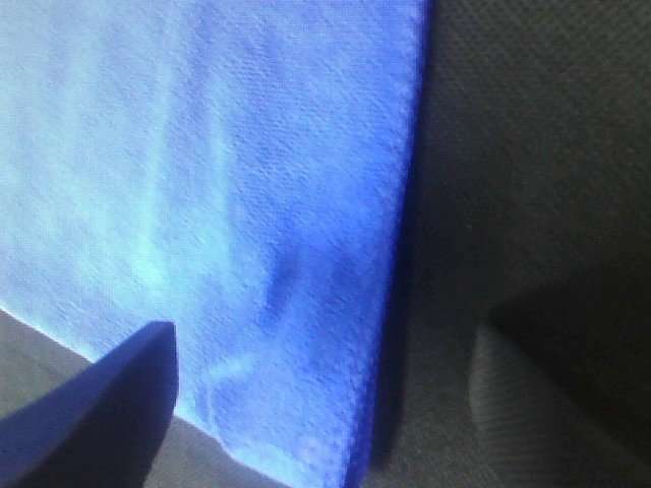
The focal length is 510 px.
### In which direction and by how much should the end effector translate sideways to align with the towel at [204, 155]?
4 centimetres to the left.

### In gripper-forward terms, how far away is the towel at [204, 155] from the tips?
6 centimetres.

